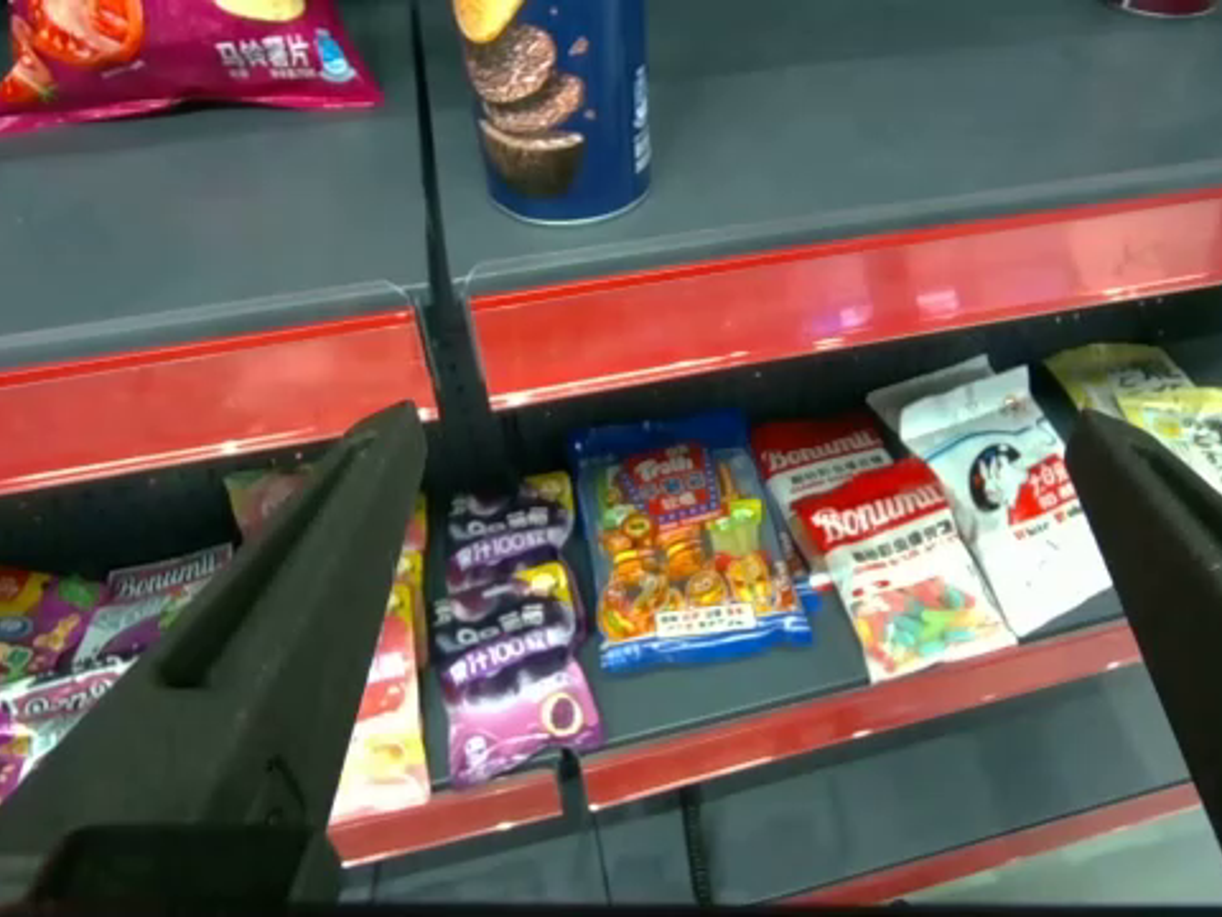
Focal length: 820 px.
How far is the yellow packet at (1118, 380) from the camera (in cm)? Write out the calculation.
True size ~ 12.9 cm
Edge pixels: (1060, 380), (1190, 380)
Apparent size = 1190 - 1060 = 130 px
Depth = focal length * true size / apparent size = 820 * 12.9 / 130 = 81.4 cm
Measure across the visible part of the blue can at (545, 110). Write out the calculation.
True size ~ 5.9 cm
Edge pixels: (477, 114), (647, 105)
Apparent size = sqrt((647 - 477)**2 + (114 - 105)**2) = 170 px
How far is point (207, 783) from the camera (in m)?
0.067
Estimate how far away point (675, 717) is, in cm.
60.7
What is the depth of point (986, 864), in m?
0.980
